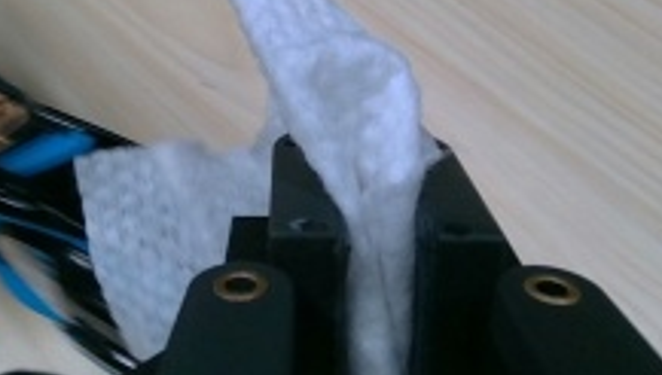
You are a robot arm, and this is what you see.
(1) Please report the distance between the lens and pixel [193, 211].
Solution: 4.5 inches
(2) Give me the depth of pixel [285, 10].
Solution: 4.7 inches
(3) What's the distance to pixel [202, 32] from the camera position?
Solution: 9.2 inches
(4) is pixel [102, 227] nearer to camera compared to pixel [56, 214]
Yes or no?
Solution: Yes
